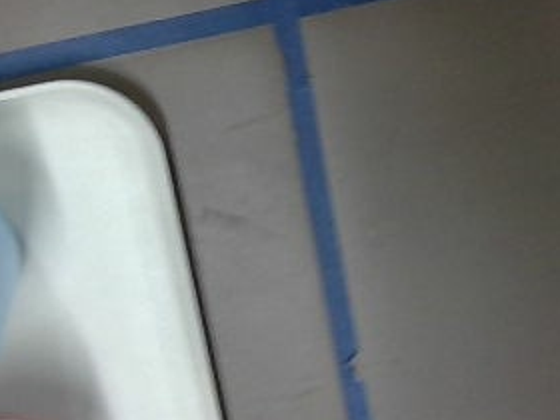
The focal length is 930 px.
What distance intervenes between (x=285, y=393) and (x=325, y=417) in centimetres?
2.1

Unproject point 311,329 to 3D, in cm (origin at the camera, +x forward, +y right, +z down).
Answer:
(39.4, 1.3, 5.0)

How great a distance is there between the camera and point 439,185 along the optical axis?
0.371 m

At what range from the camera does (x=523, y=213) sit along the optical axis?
1.234 ft

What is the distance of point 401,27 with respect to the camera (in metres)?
0.346

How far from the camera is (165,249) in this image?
0.375m

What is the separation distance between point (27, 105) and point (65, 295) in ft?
0.267

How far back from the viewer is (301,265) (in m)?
0.383

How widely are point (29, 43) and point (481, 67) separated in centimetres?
17.3

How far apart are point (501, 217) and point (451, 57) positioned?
2.79 inches

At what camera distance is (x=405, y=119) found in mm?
360

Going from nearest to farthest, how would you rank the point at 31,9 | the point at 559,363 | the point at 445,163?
the point at 31,9 → the point at 445,163 → the point at 559,363

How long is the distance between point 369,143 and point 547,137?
71 mm

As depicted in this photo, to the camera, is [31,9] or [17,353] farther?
[17,353]

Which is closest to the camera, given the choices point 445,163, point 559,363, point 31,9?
point 31,9

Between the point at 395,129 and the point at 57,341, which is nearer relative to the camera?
the point at 395,129

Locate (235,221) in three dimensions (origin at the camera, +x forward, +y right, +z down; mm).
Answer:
(376, -18, 4)

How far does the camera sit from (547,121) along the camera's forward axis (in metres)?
0.362

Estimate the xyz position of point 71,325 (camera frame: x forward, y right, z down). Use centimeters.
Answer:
(38.9, -8.6, 4.7)

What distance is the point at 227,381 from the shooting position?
1.325 feet

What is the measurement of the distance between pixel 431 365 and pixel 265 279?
0.082m

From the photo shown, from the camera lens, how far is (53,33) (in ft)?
1.134
